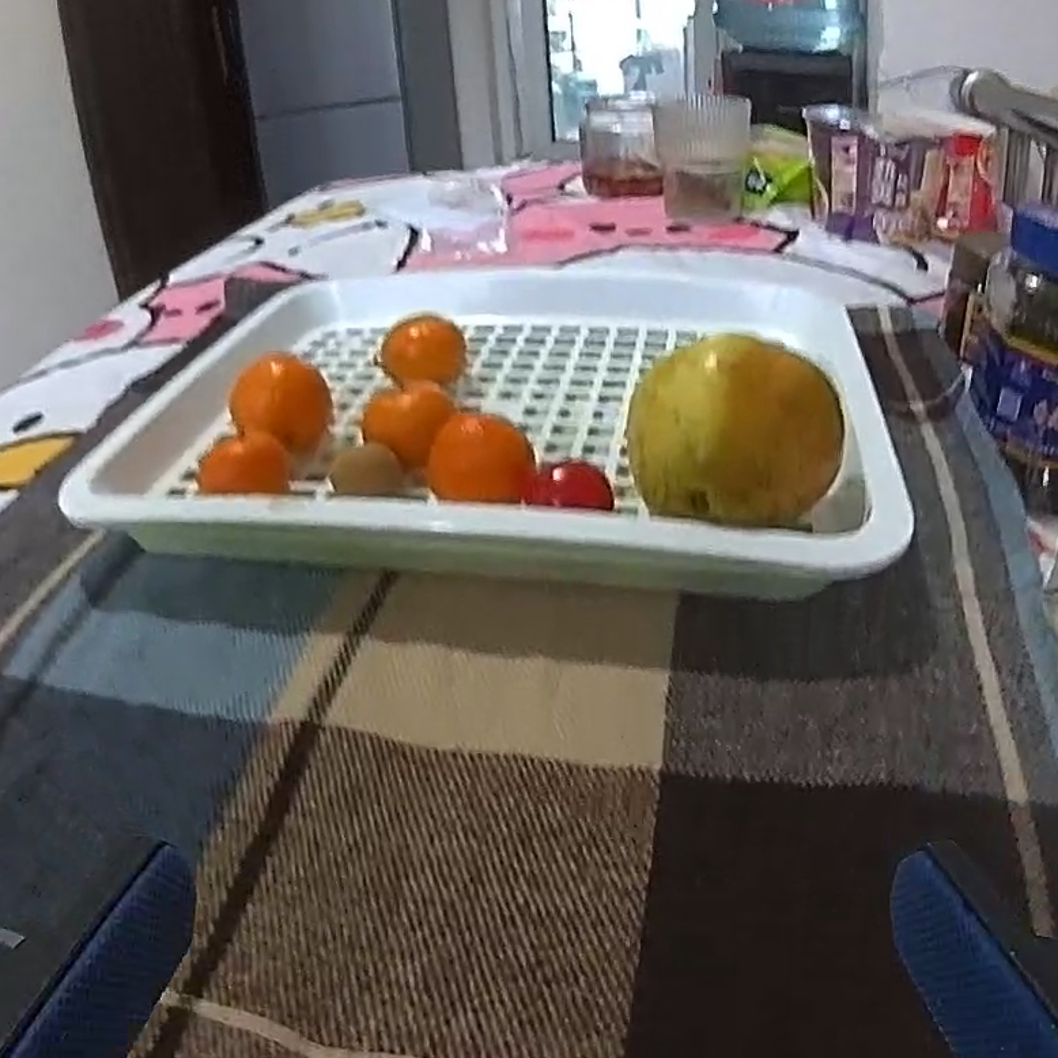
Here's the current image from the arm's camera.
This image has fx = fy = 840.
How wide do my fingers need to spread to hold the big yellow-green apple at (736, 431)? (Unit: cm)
7.0
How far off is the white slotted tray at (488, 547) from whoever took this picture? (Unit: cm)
25.1
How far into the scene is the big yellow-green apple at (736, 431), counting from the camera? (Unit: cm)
23.5
